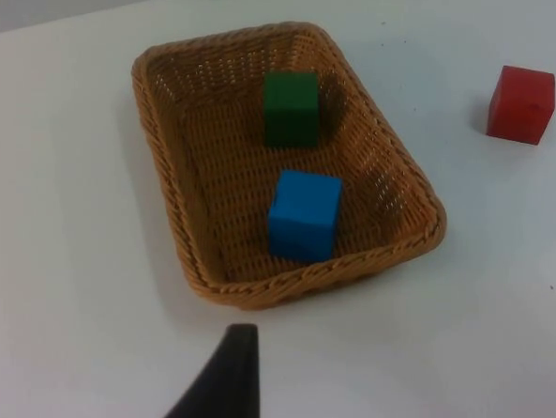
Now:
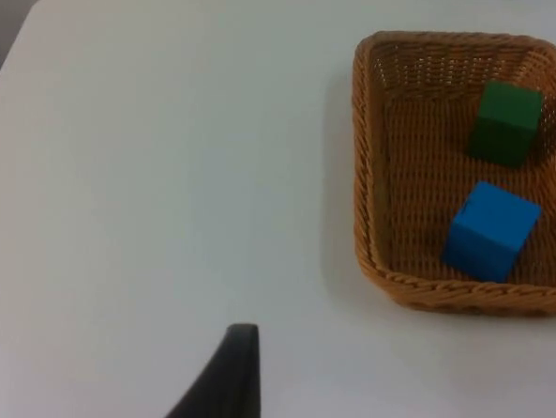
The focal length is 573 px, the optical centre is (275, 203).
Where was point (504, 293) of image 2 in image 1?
[330, 269]
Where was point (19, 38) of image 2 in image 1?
out of view
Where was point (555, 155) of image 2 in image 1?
[343, 126]
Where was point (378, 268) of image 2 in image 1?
[210, 285]
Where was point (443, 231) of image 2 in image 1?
[266, 225]
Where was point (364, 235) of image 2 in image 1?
[188, 257]
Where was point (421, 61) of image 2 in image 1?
[200, 67]
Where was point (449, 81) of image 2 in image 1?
[233, 80]
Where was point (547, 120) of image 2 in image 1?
[328, 95]
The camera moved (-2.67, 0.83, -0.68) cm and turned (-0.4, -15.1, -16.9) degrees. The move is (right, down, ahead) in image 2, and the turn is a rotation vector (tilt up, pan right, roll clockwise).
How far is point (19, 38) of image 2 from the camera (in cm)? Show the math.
Match in image 1: out of view, so can't triangulate
Depth ≈ 67.5 cm
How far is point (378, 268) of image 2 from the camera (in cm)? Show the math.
Match in image 1: (210, 285)
Lens distortion: small
Without the rotation = (210, 285) rotated by (0.4, 15.1, 16.9) degrees = (339, 281)
Disparity in x = 339 - 378 = -39 px
Pixels from centre = 339 - 275 = 64 px
Depth = (focal length * move right - pixels from centre * move ahead) / disparity = (573 * (-2.67) - 64 * (-0.68)) / (-39) = (-1529.91 - (-43.52)) / (-39) = -1486.39 / (-39) = 38.1 cm
